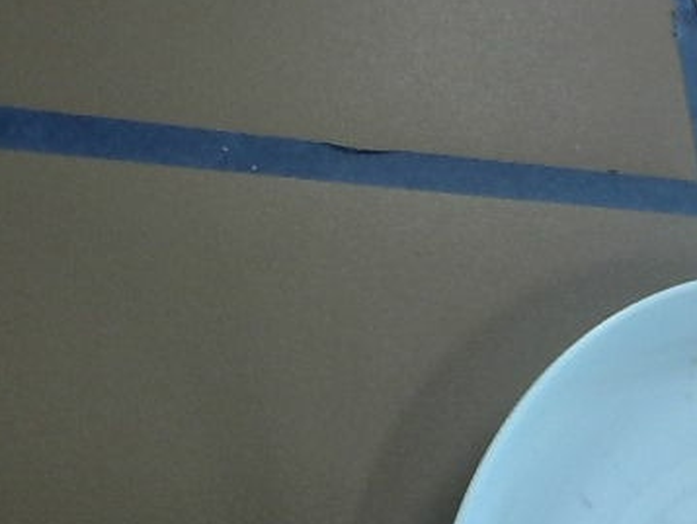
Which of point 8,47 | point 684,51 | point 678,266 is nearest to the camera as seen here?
point 8,47

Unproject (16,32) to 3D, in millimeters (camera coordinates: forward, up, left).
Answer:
(198, 49, 71)

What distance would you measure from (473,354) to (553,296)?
0.083ft

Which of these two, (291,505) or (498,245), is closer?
(291,505)

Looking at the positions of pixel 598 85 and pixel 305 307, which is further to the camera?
pixel 598 85

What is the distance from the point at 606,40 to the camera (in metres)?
0.24

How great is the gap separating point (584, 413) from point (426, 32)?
100 mm

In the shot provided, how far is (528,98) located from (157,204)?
0.10m

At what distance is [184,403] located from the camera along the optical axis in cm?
18.1

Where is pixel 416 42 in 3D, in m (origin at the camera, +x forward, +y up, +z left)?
(0.223, 0.054, -0.017)

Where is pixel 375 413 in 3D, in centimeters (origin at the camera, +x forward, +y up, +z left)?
(19.0, -3.2, -0.6)

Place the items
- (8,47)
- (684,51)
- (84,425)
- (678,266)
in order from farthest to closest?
1. (684,51)
2. (678,266)
3. (8,47)
4. (84,425)

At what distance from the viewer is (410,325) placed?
0.651ft

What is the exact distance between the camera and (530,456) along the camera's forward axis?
0.595ft

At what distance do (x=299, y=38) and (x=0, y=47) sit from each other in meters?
0.07

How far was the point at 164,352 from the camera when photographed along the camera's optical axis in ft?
0.60

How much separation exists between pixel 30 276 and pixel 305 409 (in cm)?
6.0

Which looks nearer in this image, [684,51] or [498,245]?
[498,245]

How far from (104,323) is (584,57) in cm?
13.8

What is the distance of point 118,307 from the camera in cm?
18.4

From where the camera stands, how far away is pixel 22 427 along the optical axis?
172 mm

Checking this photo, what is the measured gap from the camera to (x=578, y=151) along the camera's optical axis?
0.22 meters

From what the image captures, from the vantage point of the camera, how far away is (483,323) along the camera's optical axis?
0.665 feet
